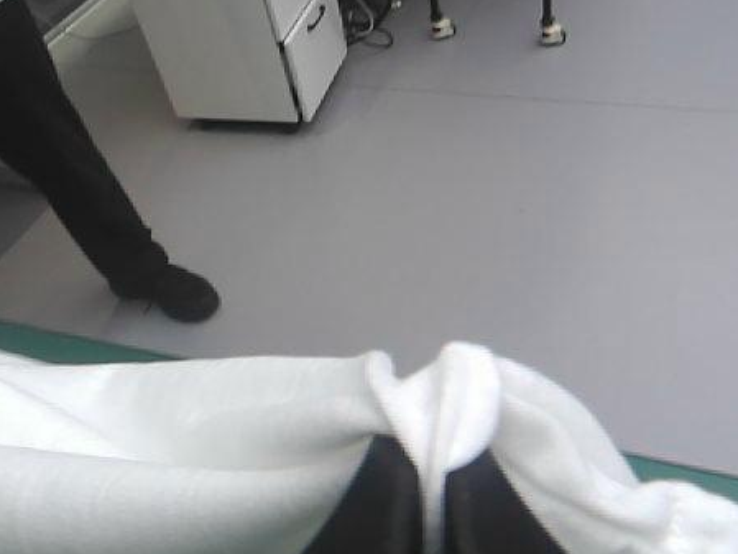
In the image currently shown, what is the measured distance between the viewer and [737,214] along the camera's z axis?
1.635 m

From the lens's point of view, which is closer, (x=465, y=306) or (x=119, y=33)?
(x=465, y=306)

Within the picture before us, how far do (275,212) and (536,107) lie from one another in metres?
0.716

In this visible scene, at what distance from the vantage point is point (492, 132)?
2.002 meters

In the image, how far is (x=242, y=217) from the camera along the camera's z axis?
192.2 centimetres

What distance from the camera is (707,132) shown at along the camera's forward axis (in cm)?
185.1

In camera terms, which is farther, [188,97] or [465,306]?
[188,97]

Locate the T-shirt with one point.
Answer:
[135, 474]

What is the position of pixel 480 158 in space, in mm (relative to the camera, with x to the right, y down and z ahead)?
(268, -284, 1931)

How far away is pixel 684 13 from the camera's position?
2268 millimetres

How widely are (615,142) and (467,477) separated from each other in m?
1.905

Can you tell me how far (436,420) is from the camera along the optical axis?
0.111 meters

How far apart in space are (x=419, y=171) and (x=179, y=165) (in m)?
0.643

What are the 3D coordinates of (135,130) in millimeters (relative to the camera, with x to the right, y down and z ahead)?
(-648, -408, 2306)

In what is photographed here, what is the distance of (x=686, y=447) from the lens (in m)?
1.271

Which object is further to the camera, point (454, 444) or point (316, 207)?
point (316, 207)

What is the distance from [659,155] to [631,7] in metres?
0.736

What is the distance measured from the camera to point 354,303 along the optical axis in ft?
5.401
